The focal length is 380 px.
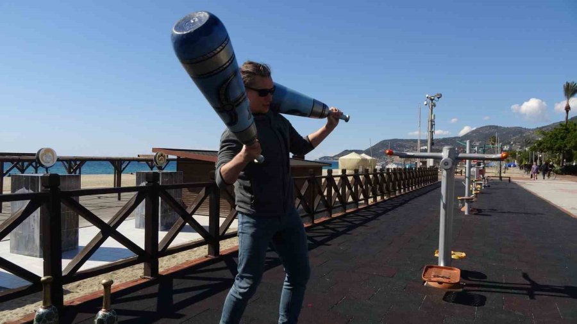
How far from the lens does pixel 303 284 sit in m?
2.16

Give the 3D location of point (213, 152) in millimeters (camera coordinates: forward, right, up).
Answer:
(12656, -2513, 310)

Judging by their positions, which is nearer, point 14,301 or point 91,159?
point 14,301

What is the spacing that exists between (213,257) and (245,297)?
3.00 metres

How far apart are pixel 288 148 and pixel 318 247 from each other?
3674 mm

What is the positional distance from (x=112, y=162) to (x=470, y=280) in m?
14.1

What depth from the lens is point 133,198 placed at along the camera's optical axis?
3979 millimetres

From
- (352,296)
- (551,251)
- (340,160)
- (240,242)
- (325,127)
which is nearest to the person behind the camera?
(240,242)

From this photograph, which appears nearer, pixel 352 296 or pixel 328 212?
pixel 352 296

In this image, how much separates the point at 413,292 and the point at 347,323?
1.04 m

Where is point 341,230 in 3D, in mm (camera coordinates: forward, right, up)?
(7016, 978, -1262)

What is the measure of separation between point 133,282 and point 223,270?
986 mm

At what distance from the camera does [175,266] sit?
434cm

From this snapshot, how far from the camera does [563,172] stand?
46562mm

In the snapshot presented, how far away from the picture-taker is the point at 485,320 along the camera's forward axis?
3.03 m

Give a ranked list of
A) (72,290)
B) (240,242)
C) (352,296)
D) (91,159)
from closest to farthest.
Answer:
(240,242) → (352,296) → (72,290) → (91,159)

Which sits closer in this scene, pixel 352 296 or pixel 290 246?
pixel 290 246

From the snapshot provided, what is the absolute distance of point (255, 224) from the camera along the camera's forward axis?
198 centimetres

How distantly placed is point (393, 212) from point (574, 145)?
45003 mm

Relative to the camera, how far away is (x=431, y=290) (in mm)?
3719

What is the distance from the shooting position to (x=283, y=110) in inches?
85.4

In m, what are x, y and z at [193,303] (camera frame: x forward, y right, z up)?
(3.27, -0.81, -1.22)

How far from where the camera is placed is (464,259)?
499 cm
